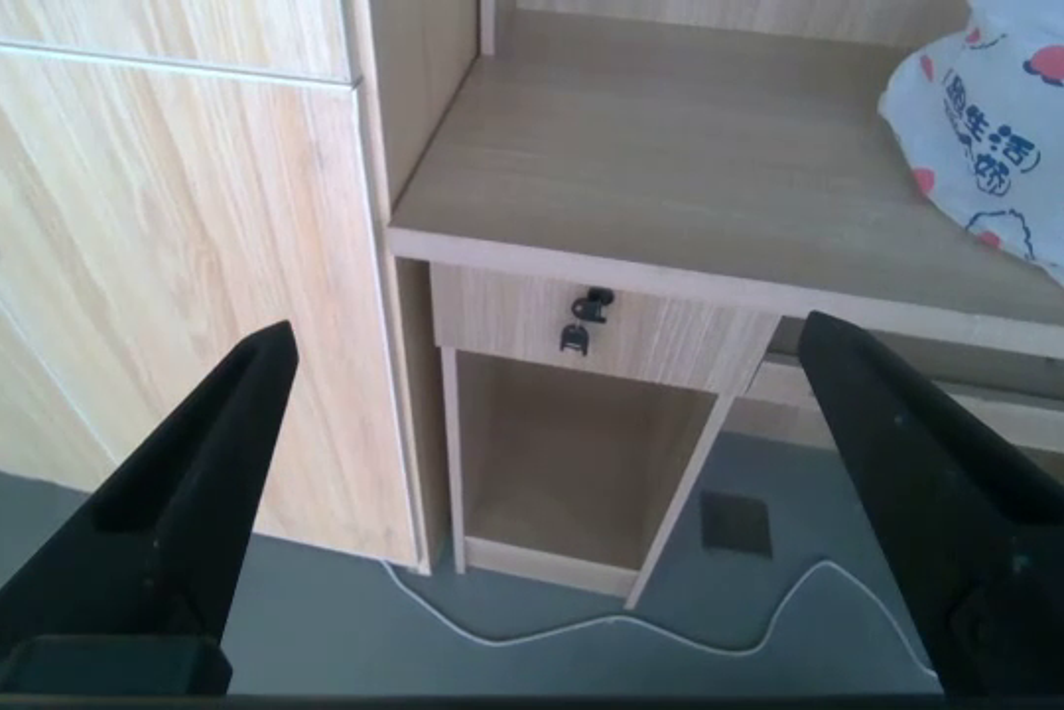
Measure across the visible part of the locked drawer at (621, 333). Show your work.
Actual size ≈ 27.9 cm
Endpoints: (434, 304), (761, 355)
Size in pixels = √((761 - 434)² + (355 - 304)²) = 331 px
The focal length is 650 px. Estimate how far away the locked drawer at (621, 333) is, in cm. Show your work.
Distance = focal length × actual size / size in pixels = 650 × 27.9 / 331 = 54.8 cm
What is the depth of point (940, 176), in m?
0.520
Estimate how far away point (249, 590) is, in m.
1.037
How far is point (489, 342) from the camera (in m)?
0.592
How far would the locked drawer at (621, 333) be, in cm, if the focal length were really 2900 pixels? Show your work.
Distance = focal length × actual size / size in pixels = 2900 × 27.9 / 331 = 244.4 cm
